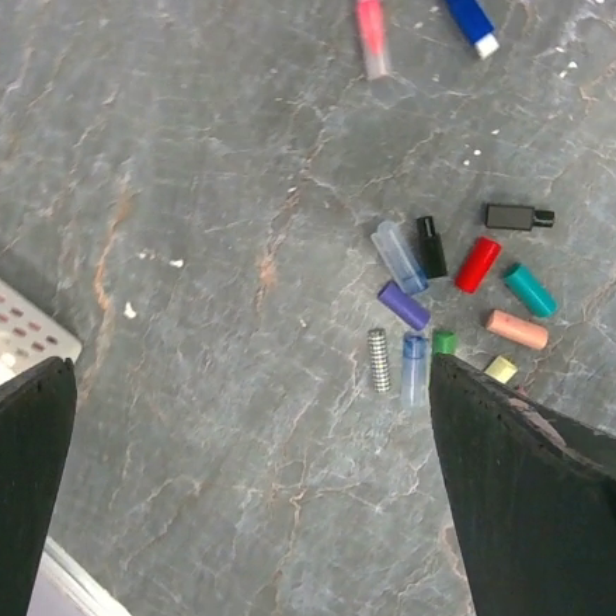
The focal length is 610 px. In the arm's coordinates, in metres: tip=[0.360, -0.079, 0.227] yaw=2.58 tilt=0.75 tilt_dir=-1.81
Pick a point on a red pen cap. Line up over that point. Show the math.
Red pen cap: at (486, 250)
Going straight down, the gripper lands at: (356, 259)
Error right in the picture: about 0.070 m
Error up in the picture: about 0.009 m
Picture right, in the arm's axes = (cos(yaw), sin(yaw)) = (cos(2.58), sin(2.58)) = (-0.846, 0.533)
Picture up, in the arm's axes = (-sin(yaw), cos(yaw)) = (-0.533, -0.846)
Move = error right * picture right + error up * picture up = 0.070 * (-0.846, 0.533) + 0.009 * (-0.533, -0.846) = (-0.064, 0.030) m
New position = tip + move = (0.360, -0.079) + (-0.064, 0.030) = (0.296, -0.049) m
Length of the move = sqrt((-0.064)^2 + 0.030^2) = 0.071 m
Lined up before the move (within 0.02 m)? 0.071 >= 0.02, so no
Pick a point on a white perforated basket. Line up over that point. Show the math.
White perforated basket: at (18, 337)
Going straight down, the gripper lands at: (356, 259)
Error right in the picture: about -0.196 m
Error up in the picture: about -0.047 m
Picture right, in the arm's axes = (cos(yaw), sin(yaw)) = (cos(2.58), sin(2.58)) = (-0.846, 0.533)
Picture up, in the arm's axes = (-sin(yaw), cos(yaw)) = (-0.533, -0.846)
Move = error right * picture right + error up * picture up = -0.196 * (-0.846, 0.533) + (-0.047) * (-0.533, -0.846) = (0.191, -0.065) m
New position = tip + move = (0.360, -0.079) + (0.191, -0.065) = (0.551, -0.144) m
Length of the move = sqrt(0.191^2 + (-0.065)^2) = 0.202 m
Lined up before the move (within 0.02 m)? 0.202 >= 0.02, so no
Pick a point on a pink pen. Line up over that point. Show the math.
Pink pen: at (369, 16)
Going straight down, the gripper lands at: (356, 259)
Error right in the picture: about 0.006 m
Error up in the picture: about 0.130 m
Picture right, in the arm's axes = (cos(yaw), sin(yaw)) = (cos(2.58), sin(2.58)) = (-0.846, 0.533)
Picture up, in the arm's axes = (-sin(yaw), cos(yaw)) = (-0.533, -0.846)
Move = error right * picture right + error up * picture up = 0.006 * (-0.846, 0.533) + 0.130 * (-0.533, -0.846) = (-0.074, -0.107) m
New position = tip + move = (0.360, -0.079) + (-0.074, -0.107) = (0.286, -0.186) m
Length of the move = sqrt((-0.074)^2 + (-0.107)^2) = 0.130 m
Lined up before the move (within 0.02 m)? 0.130 >= 0.02, so no
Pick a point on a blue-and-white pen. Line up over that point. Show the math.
Blue-and-white pen: at (465, 9)
Going straight down, the gripper lands at: (356, 259)
Error right in the picture: about 0.053 m
Error up in the picture: about 0.129 m
Picture right, in the arm's axes = (cos(yaw), sin(yaw)) = (cos(2.58), sin(2.58)) = (-0.846, 0.533)
Picture up, in the arm's axes = (-sin(yaw), cos(yaw)) = (-0.533, -0.846)
Move = error right * picture right + error up * picture up = 0.053 * (-0.846, 0.533) + 0.129 * (-0.533, -0.846) = (-0.114, -0.081) m
New position = tip + move = (0.360, -0.079) + (-0.114, -0.081) = (0.246, -0.160) m
Length of the move = sqrt((-0.114)^2 + (-0.081)^2) = 0.140 m
Lined up before the move (within 0.02 m)? 0.140 >= 0.02, so no
